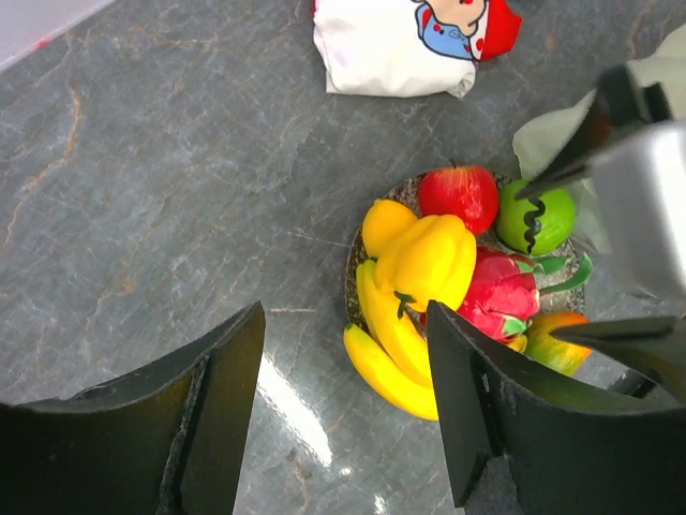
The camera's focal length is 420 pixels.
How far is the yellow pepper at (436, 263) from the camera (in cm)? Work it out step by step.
Physical size ~ 8.9 cm
Endpoints: (375, 272), (475, 258)
Size in the image = sqrt((475 - 375)**2 + (272 - 258)**2) = 101 px
Depth = focal length * physical size / size in the image = 420 * 8.9 / 101 = 37.0 cm
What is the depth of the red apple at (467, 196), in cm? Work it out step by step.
Physical size ~ 8.0 cm
Endpoints: (423, 179), (498, 208)
Size in the image = sqrt((498 - 423)**2 + (208 - 179)**2) = 80 px
Depth = focal length * physical size / size in the image = 420 * 8.0 / 80 = 42.0 cm
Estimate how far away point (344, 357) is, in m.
0.463
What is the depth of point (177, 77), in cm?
46.6
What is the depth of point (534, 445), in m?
0.064
